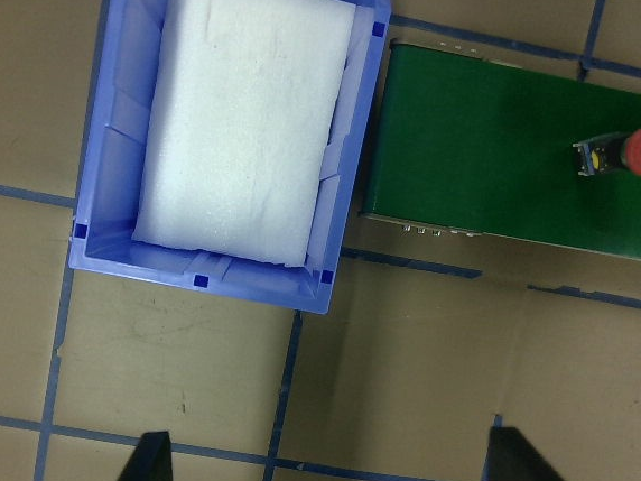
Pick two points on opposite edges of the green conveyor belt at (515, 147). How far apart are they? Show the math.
Physical size ≈ 14.6 cm
Endpoints: (502, 234), (528, 72)
Size in pixels = √((528 - 502)² + (234 - 72)²) = 164 px
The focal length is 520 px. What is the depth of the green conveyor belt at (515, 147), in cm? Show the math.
Distance from the camera = focal length × physical size / size in pixels = 520 × 14.6 / 164 = 46.3 cm
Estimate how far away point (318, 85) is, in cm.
49.1
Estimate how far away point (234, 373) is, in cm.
55.0
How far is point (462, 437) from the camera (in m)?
0.573
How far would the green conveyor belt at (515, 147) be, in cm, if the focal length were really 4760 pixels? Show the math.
Distance from the camera = focal length × physical size / size in pixels = 4760 × 14.6 / 164 = 423.8 cm
